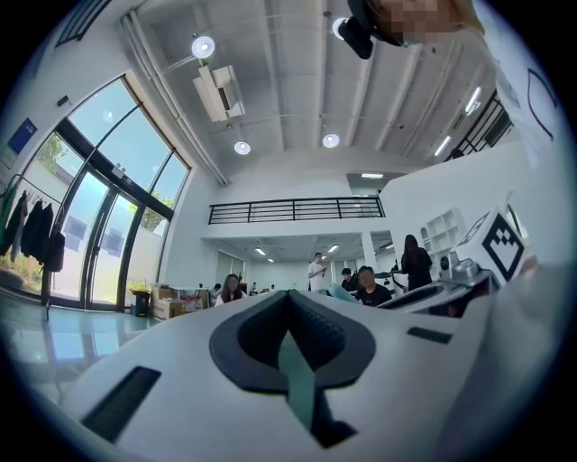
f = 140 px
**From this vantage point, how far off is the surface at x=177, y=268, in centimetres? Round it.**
292cm

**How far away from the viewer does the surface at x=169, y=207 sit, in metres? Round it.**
3.05m

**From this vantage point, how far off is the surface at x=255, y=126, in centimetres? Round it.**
402cm

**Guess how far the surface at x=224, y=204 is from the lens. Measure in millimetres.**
4444mm

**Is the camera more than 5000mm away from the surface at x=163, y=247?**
nope

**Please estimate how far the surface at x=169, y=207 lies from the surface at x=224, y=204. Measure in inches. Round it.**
69in

